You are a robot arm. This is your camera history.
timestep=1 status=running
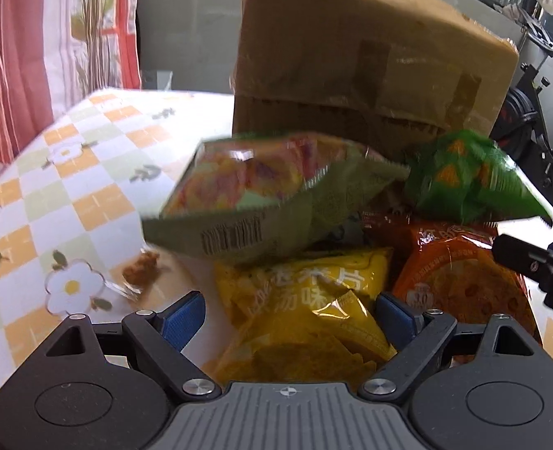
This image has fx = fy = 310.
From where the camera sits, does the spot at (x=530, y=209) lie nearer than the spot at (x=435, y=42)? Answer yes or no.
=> Yes.
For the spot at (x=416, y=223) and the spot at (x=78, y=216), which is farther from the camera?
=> The spot at (x=78, y=216).
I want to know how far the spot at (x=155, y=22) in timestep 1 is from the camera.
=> 1144 millimeters.
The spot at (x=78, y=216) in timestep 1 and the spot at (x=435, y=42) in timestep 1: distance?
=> 380 millimeters.
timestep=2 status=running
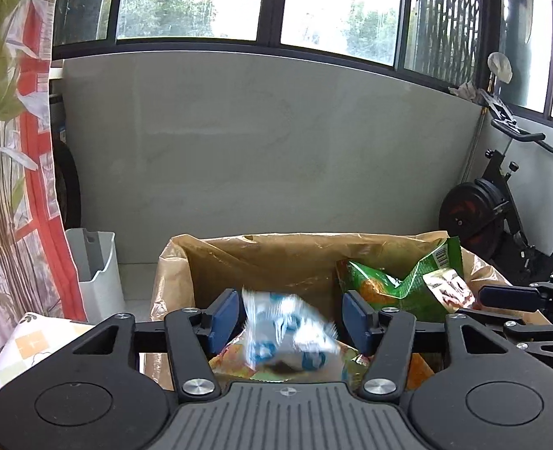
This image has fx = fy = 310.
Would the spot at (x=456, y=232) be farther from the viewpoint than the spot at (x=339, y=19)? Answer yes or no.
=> Yes.
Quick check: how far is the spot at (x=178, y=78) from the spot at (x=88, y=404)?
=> 1280 millimeters.
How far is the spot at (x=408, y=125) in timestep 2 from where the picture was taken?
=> 1453 millimeters.
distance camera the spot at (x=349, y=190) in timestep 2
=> 1539 millimeters.
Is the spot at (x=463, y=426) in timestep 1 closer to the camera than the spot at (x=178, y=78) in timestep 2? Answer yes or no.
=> Yes.
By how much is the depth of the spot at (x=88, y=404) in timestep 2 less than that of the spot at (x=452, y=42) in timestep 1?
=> 167 millimeters.
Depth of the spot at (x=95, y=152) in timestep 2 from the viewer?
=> 1129 millimeters.
